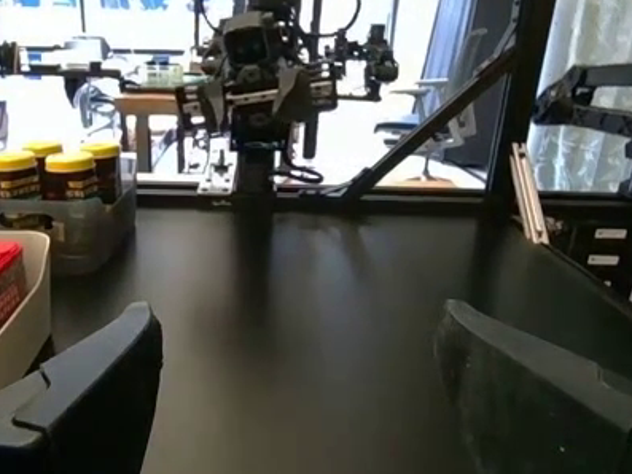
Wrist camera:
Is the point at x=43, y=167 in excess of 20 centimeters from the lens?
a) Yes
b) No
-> a)
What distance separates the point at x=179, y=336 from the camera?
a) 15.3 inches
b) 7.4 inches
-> a)
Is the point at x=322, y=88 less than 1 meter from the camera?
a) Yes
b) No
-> a)
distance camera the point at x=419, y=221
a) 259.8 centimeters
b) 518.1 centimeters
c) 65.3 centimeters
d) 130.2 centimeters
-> c)
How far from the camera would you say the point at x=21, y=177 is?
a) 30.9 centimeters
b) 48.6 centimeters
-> b)
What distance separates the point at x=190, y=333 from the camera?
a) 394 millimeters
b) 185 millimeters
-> a)
